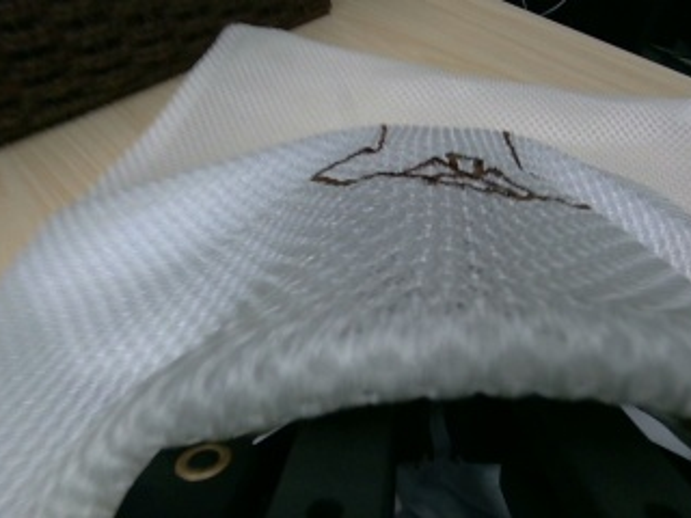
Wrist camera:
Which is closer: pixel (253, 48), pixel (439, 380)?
pixel (439, 380)
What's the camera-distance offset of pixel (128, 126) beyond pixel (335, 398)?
about 18.6 centimetres
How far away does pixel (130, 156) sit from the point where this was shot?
about 22.6 centimetres
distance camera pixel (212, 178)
about 18.1 centimetres
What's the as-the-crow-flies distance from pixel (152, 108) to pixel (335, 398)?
about 24.1 centimetres
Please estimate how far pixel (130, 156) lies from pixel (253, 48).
about 9.8 centimetres
